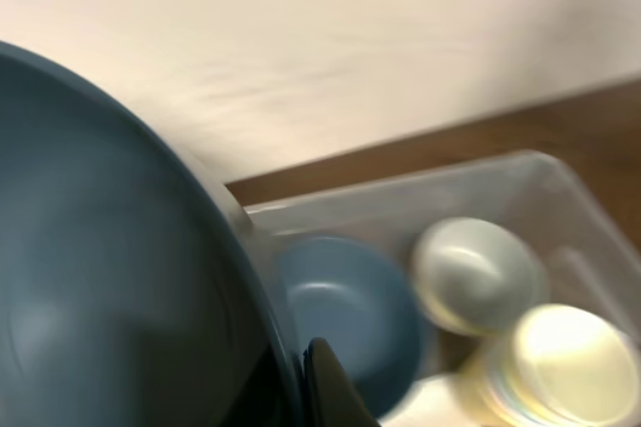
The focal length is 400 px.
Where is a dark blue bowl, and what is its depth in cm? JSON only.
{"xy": [350, 291], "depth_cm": 39.1}
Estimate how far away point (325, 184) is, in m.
0.525
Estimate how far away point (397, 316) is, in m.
0.343
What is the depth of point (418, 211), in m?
0.431
